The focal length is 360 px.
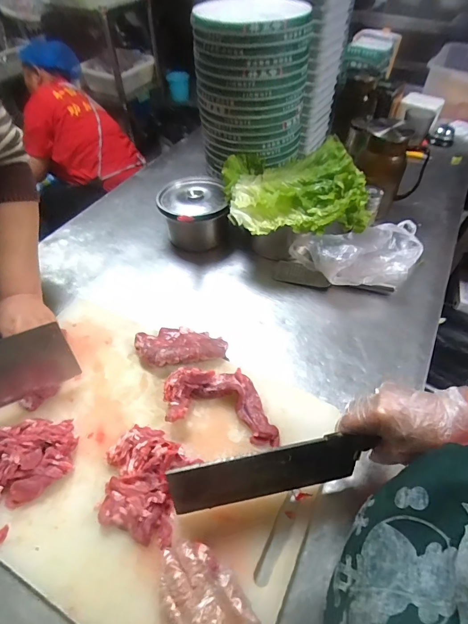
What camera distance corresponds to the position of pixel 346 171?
0.617 meters

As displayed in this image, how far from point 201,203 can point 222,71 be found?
0.245m

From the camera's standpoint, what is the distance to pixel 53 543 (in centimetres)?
39.4

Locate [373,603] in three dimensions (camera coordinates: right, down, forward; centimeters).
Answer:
(8.6, 17.9, 21.8)

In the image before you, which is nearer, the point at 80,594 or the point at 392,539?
the point at 392,539

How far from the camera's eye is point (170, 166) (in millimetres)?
1049

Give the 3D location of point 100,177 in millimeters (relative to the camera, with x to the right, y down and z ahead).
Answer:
(-642, -646, 1707)

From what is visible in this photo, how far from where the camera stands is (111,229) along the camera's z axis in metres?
0.795

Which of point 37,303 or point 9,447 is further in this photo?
point 37,303

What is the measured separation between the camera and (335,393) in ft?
1.711

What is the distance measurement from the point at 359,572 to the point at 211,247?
587 mm

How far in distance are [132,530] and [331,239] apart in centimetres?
51.4

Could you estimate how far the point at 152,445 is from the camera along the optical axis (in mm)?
443

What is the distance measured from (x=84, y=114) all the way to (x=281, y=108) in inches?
59.58

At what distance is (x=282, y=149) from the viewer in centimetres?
74.6

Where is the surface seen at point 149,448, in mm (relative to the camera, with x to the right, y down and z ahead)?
(-104, 167, 437)

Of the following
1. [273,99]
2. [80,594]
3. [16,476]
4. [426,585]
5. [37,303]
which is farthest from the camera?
[273,99]

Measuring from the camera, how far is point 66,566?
380 mm

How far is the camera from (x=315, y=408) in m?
0.501

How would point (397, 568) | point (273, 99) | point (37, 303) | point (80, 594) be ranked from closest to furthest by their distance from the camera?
point (397, 568) < point (80, 594) < point (37, 303) < point (273, 99)

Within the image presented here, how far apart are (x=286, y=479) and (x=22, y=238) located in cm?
52.6

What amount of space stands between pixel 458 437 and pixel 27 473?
0.472m

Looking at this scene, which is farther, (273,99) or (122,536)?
(273,99)
